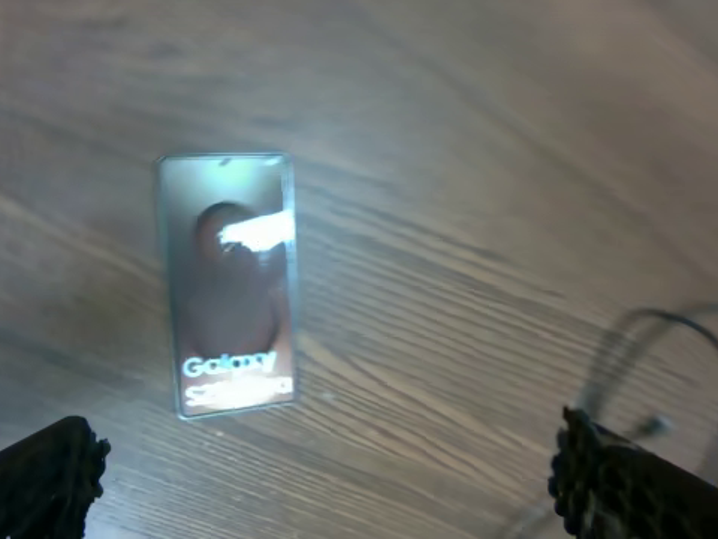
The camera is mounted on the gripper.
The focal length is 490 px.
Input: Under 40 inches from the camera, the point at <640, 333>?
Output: Yes
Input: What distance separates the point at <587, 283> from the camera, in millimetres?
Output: 415 millimetres
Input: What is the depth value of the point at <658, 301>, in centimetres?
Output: 44.8 centimetres
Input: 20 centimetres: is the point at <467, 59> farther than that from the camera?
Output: Yes
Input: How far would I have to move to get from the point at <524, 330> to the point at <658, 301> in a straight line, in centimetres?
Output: 14.6 centimetres
